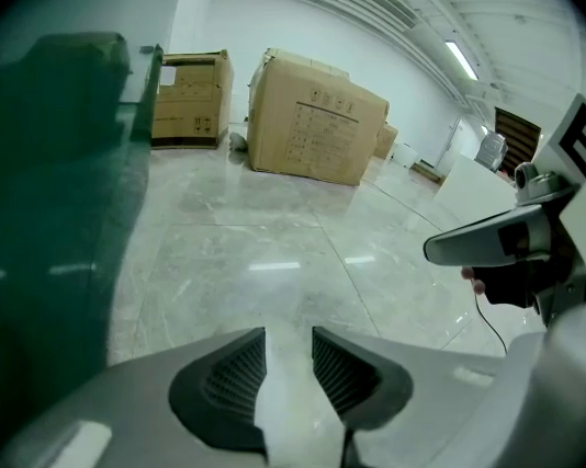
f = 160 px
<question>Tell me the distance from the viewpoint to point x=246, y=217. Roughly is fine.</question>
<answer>~421 millimeters.</answer>
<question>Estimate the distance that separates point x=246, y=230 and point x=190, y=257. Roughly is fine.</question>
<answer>~140 millimeters.</answer>
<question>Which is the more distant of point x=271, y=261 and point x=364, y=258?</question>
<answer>Point x=364, y=258.</answer>
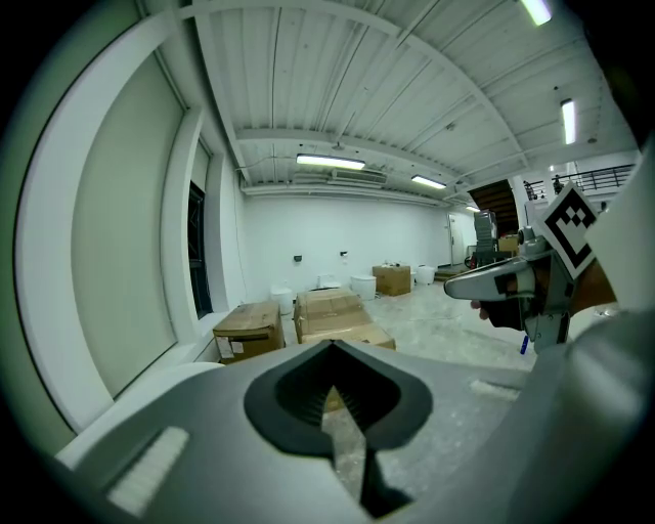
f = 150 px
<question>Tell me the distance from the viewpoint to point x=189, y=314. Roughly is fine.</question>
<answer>~887 millimeters.</answer>
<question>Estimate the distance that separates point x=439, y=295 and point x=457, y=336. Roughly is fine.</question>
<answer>~1710 millimeters.</answer>
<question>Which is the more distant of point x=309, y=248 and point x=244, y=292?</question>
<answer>Point x=309, y=248.</answer>
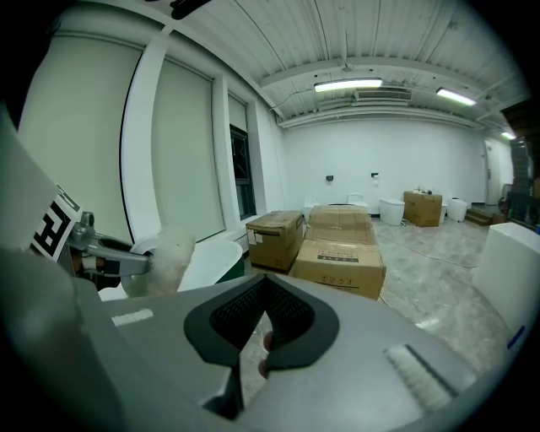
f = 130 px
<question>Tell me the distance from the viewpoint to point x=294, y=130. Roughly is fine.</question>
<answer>~2819 millimeters.</answer>
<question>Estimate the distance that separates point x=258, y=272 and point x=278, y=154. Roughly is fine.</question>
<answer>~2317 millimeters.</answer>
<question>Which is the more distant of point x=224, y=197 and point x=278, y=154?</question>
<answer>Point x=278, y=154.</answer>
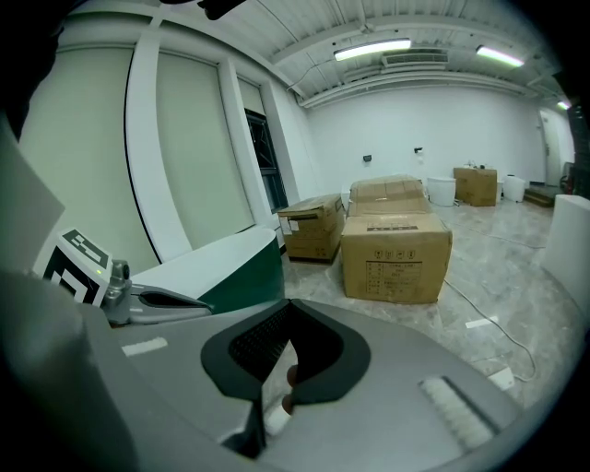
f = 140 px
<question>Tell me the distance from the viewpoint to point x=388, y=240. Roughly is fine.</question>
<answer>~564 millimeters.</answer>
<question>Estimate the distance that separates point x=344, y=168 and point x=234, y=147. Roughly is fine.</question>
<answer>~2267 millimeters.</answer>
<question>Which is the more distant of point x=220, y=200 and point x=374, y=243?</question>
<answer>Point x=220, y=200.</answer>
